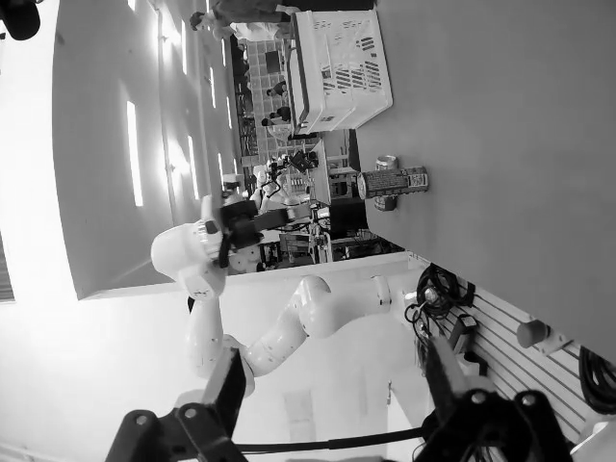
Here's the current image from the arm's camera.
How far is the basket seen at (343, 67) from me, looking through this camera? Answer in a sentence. Along the camera's viewing axis, the basket seen at (343, 67) is 66.0 centimetres out.
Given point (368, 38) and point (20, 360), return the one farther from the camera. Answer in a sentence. Between point (368, 38) and point (20, 360), the greater distance from the camera belongs to point (20, 360).
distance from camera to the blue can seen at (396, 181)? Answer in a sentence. From the lens, the blue can seen at (396, 181) is about 60.7 centimetres away.
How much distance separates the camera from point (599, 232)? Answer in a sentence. From the viewpoint of this photo, point (599, 232) is 24.6 centimetres away.
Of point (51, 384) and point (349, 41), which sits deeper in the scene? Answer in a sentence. Of point (51, 384) and point (349, 41), the one sitting further away is point (51, 384).
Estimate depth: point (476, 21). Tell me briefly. Along the camera's viewing axis, point (476, 21) is 36.9 centimetres out.
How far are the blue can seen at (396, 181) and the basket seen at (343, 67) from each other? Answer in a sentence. The basket seen at (343, 67) lies at a distance from the blue can seen at (396, 181) of about 26.8 centimetres.
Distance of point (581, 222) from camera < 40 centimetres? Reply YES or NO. YES.
